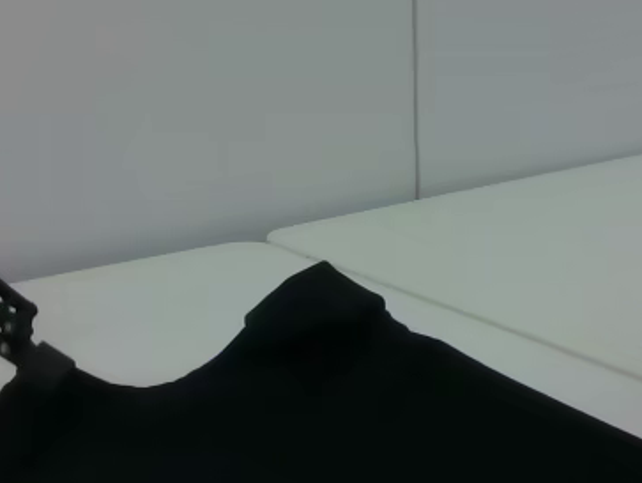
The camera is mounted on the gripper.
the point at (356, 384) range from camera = 56.1 cm
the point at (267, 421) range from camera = 51.8 cm
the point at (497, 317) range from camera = 66.3 cm
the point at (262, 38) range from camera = 88.0 cm
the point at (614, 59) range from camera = 109.4 cm
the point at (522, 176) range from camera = 106.6 cm
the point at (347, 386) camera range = 55.9 cm
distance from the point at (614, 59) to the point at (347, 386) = 66.2 cm
